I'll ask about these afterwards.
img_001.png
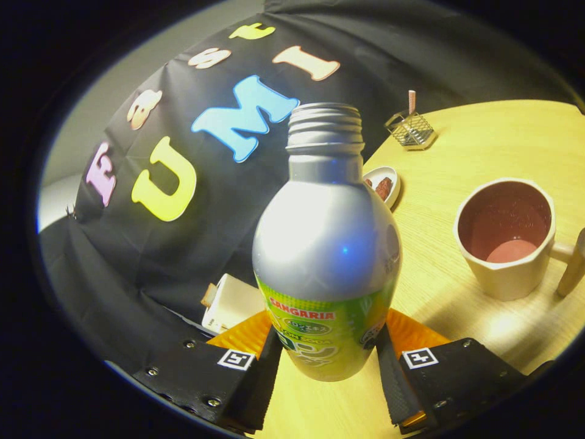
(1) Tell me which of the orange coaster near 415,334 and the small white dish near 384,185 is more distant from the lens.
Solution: small white dish
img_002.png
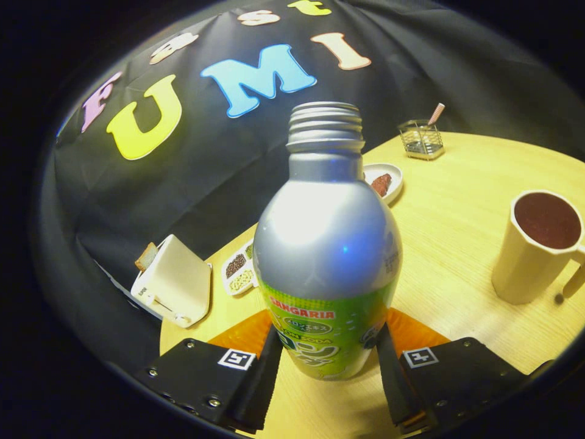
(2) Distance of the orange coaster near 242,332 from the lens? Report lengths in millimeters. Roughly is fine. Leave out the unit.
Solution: 100
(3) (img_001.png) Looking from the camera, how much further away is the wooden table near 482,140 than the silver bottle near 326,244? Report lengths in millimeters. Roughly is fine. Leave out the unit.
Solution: 179
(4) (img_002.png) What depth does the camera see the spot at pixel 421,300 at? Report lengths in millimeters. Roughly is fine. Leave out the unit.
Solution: 153
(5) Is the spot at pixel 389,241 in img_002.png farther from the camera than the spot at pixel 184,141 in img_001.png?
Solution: No.
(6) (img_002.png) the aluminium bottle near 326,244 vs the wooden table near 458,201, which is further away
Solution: wooden table
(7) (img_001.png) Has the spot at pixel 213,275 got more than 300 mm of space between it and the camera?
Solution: Yes.
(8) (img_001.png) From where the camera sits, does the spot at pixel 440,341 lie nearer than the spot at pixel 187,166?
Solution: Yes.
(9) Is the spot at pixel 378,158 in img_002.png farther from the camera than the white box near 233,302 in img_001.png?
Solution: Yes.
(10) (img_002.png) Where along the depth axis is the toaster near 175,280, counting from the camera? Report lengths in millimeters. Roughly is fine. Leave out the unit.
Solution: 282
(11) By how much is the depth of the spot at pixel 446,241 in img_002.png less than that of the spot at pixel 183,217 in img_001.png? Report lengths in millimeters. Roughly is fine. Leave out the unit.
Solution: 459
